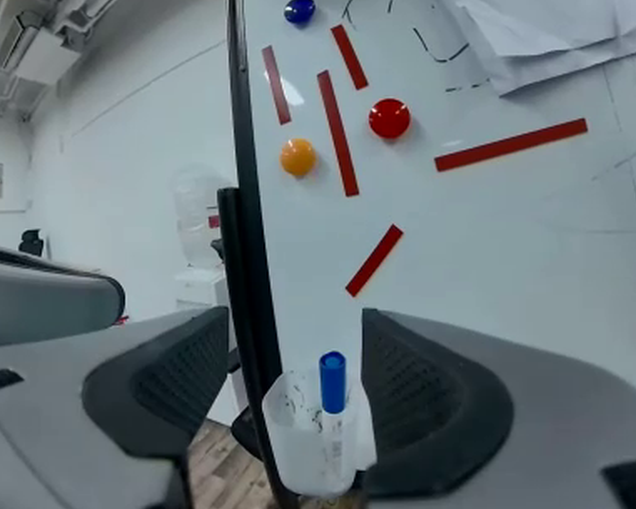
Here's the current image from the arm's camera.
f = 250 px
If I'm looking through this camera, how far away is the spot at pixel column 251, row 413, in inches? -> 10.2 in
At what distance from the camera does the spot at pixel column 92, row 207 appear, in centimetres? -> 174.3 cm
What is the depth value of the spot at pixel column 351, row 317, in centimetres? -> 21.1 cm
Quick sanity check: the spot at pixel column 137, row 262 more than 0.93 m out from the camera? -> yes
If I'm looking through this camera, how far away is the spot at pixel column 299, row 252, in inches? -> 8.3 in
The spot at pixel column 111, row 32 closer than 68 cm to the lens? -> no
